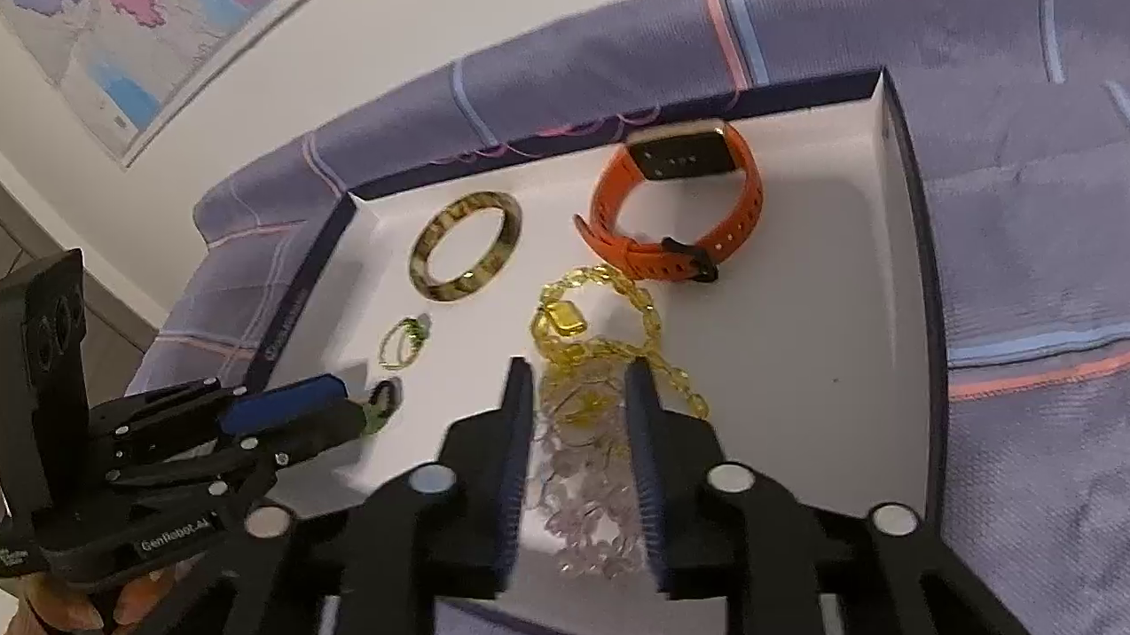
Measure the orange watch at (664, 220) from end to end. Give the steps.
Real size ~ 6.7 cm
Opposite edges: (628, 275), (728, 125)
Apparent size = sqrt((728 - 628)**2 + (275 - 125)**2) = 180 px
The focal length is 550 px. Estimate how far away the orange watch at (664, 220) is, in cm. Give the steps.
Depth = focal length * real size / apparent size = 550 * 6.7 / 180 = 20.5 cm
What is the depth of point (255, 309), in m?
0.35
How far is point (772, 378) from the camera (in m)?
0.15
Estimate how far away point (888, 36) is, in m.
0.21
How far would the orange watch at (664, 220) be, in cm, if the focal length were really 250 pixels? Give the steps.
Depth = focal length * real size / apparent size = 250 * 6.7 / 180 = 9.3 cm
